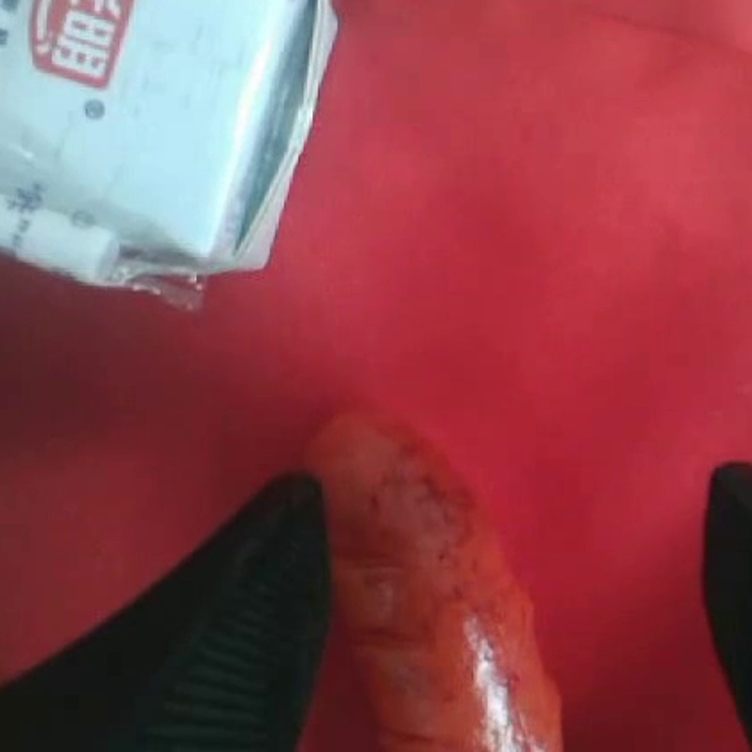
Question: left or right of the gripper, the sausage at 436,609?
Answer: Left.

